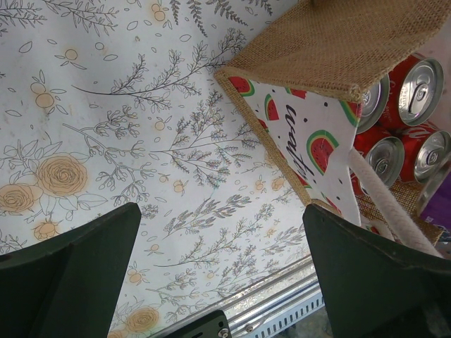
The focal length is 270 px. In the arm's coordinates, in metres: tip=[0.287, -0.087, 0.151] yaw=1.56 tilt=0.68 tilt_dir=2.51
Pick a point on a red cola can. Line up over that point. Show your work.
Red cola can: at (417, 77)
Spot straight below the gripper: (161, 148)
Offset right in the image ~ 0.177 m
Offset up in the image ~ 0.068 m
Image right, in the arm's axes = (cos(yaw), sin(yaw)) = (cos(1.56), sin(1.56)) = (0.011, 1.000)
Image up, in the arm's axes = (-sin(yaw), cos(yaw)) = (-1.000, 0.011)
Move = offset right * image right + offset up * image up = 0.177 * (0.011, 1.000) + 0.068 * (-1.000, 0.011) = (-0.066, 0.178) m
Target = tip + move = (0.287, -0.087) + (-0.066, 0.178) = (0.221, 0.091) m
Distance to move = sqrt((-0.066)**2 + 0.178**2) = 0.190 m
Lined up to begin with (within 0.02 m)? 0.190 >= 0.02, so no
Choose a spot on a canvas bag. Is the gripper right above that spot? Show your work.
Canvas bag: at (329, 48)
Spot straight below the gripper: (161, 148)
Offset right in the image ~ 0.106 m
Offset up in the image ~ 0.087 m
Image right, in the arm's axes = (cos(yaw), sin(yaw)) = (cos(1.56), sin(1.56)) = (0.011, 1.000)
Image up, in the arm's axes = (-sin(yaw), cos(yaw)) = (-1.000, 0.011)
Move = offset right * image right + offset up * image up = 0.106 * (0.011, 1.000) + 0.087 * (-1.000, 0.011) = (-0.086, 0.107) m
Target = tip + move = (0.287, -0.087) + (-0.086, 0.107) = (0.201, 0.020) m
Distance to move = sqrt((-0.086)**2 + 0.107**2) = 0.137 m
Lined up (within 0.02 m)? 0.137 >= 0.02, so no
